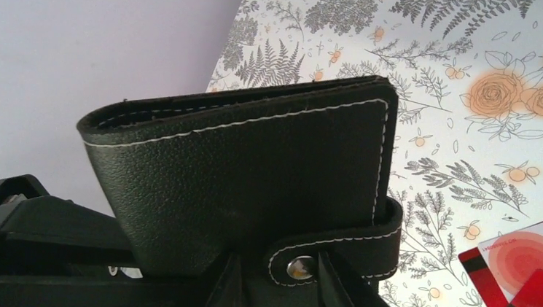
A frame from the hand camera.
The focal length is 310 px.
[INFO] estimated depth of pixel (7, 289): 3.4 inches
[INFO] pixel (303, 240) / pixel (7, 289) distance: 3.2 inches
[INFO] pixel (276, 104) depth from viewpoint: 2.7 inches
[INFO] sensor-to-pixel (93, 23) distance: 19.7 inches
